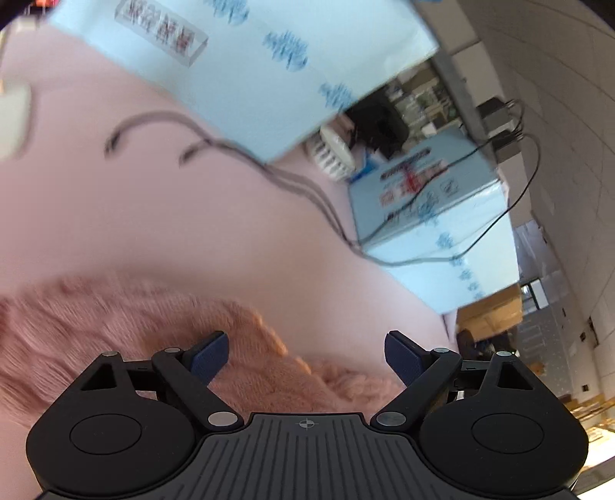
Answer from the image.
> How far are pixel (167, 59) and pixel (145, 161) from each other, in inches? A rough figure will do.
Approximately 5 inches.
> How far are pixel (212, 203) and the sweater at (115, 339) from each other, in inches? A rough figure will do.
Approximately 6 inches.
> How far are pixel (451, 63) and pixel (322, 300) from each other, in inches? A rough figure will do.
Approximately 15 inches.
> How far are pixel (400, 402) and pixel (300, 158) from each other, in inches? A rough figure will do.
Approximately 18 inches.
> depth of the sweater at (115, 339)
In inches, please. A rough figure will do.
The sweater at (115, 339) sits about 5 inches away.
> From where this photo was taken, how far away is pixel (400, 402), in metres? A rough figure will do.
Close to 0.07 metres.
